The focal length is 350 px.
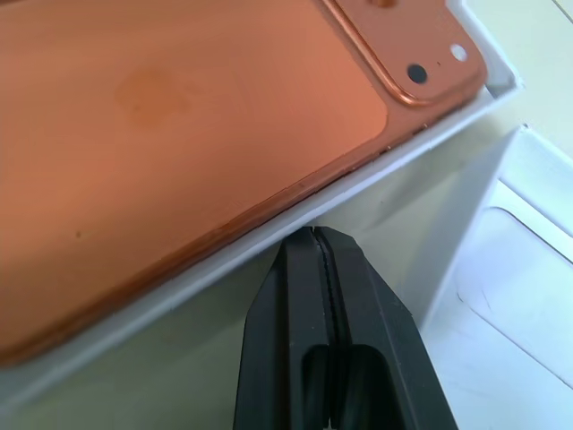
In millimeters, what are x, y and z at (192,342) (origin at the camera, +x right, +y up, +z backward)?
(-21, -30, -82)

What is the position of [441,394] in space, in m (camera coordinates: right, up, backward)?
(0.024, -0.027, -0.053)

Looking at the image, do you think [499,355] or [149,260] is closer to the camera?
[149,260]

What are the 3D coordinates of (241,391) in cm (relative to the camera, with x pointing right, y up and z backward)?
(-0.6, -2.7, -5.4)

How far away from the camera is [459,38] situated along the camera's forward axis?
0.338ft

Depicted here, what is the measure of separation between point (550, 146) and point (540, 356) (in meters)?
0.062

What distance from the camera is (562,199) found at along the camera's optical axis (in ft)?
0.364

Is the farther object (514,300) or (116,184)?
(514,300)

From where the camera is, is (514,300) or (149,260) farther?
(514,300)

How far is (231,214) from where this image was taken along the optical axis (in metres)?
0.079

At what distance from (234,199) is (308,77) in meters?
0.038

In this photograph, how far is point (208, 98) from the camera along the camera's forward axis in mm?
87

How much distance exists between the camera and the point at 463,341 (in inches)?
3.80

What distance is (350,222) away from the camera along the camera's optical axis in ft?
0.341

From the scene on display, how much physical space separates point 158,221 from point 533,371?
0.355ft

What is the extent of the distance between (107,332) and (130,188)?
31 mm

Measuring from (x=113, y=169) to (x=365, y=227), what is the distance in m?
0.069

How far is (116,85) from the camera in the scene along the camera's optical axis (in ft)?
0.277

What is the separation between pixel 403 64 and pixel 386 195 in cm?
3.8

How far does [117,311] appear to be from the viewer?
0.072m

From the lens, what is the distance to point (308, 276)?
6.8 centimetres
